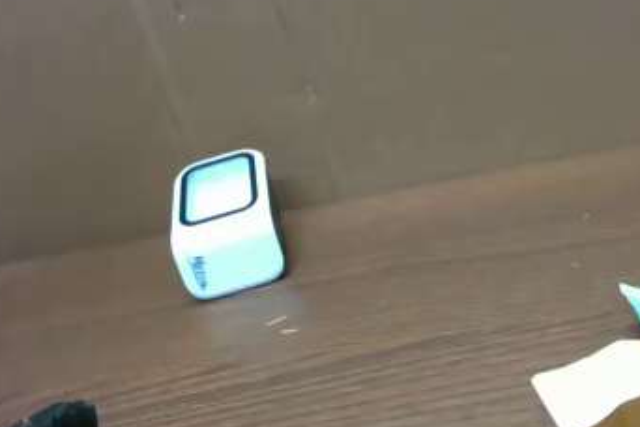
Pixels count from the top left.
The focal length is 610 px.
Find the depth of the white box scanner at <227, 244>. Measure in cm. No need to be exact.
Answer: 52
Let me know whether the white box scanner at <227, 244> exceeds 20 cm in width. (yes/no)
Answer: no
